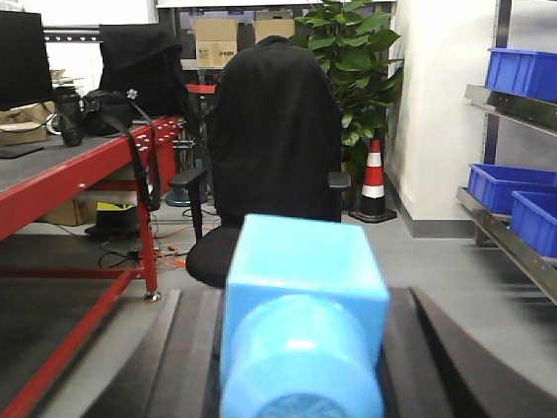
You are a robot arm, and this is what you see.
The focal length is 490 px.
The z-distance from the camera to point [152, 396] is 7.8 cm.
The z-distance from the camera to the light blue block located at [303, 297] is 8.2 cm.
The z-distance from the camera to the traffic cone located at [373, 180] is 299.9 cm.
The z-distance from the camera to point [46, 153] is 168.9 cm.
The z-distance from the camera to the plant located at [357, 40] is 268.0 cm.
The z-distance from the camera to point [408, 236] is 286.1 cm.
